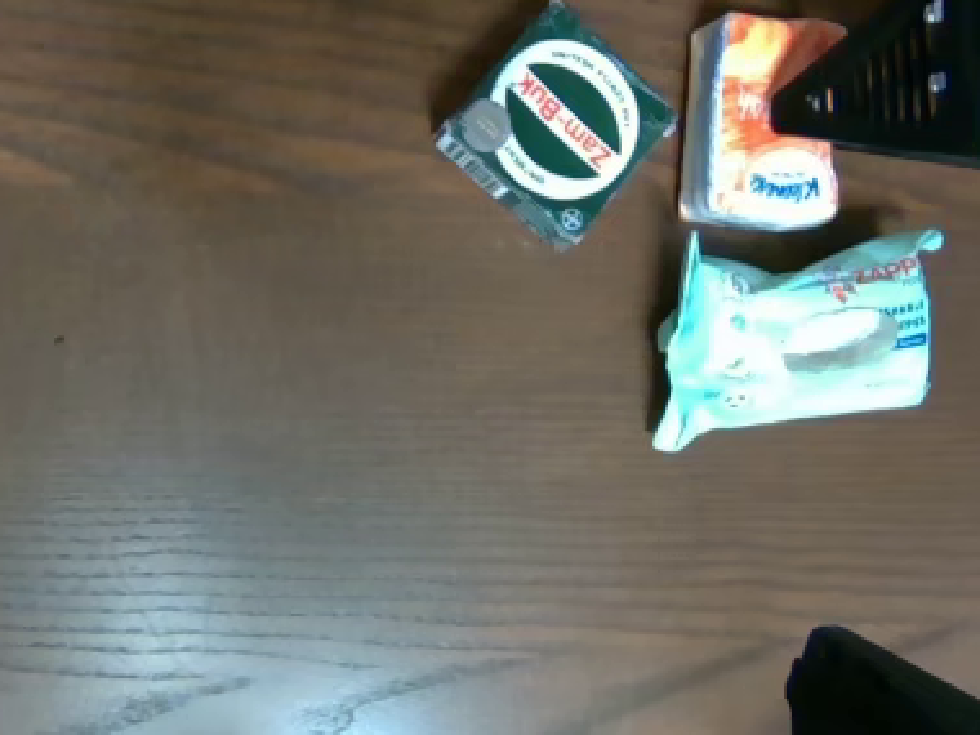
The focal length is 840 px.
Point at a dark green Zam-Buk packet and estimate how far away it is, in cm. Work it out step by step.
Pixel: (548, 137)
Edges: (495, 200), (620, 59)
Apparent size = sqrt((620 - 495)^2 + (200 - 59)^2) = 188 px
Physical size: about 6.7 cm
Depth = focal length * physical size / apparent size = 840 * 6.7 / 188 = 29.9 cm
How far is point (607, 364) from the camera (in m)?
0.330
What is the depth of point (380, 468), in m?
0.319
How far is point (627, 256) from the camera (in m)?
0.329
